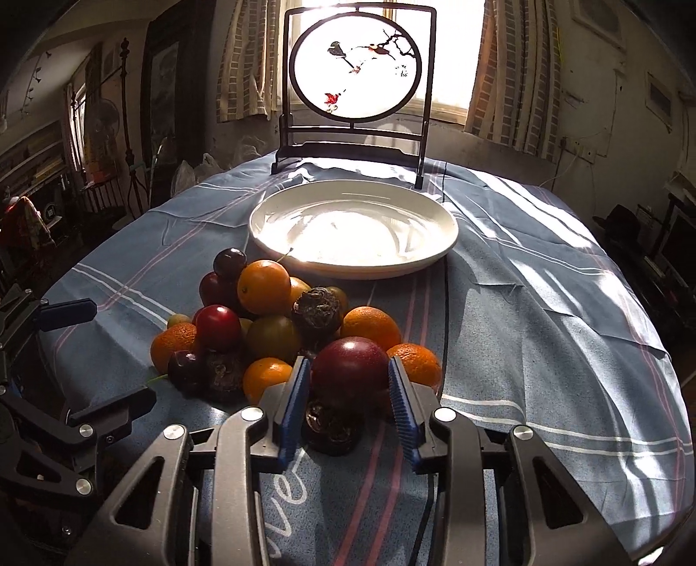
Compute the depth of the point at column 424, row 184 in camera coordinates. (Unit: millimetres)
Looks like 550 mm.
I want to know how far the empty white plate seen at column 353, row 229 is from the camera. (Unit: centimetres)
Around 33 cm.
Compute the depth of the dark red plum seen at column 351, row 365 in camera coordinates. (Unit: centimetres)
13 cm or so.
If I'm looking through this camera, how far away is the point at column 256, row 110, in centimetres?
Roughly 100 cm from the viewpoint.
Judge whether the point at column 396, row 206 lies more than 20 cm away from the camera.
yes
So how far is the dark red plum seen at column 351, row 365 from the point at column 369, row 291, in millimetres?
It comes to 133 mm.
